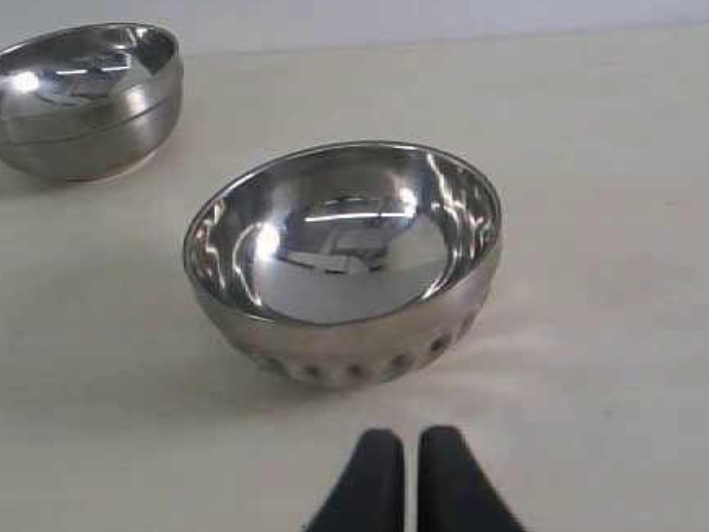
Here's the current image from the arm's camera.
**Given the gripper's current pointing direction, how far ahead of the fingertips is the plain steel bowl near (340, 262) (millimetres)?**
241 millimetres

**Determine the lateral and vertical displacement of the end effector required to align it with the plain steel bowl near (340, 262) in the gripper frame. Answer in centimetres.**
left: 3.1 centimetres, down: 5.2 centimetres

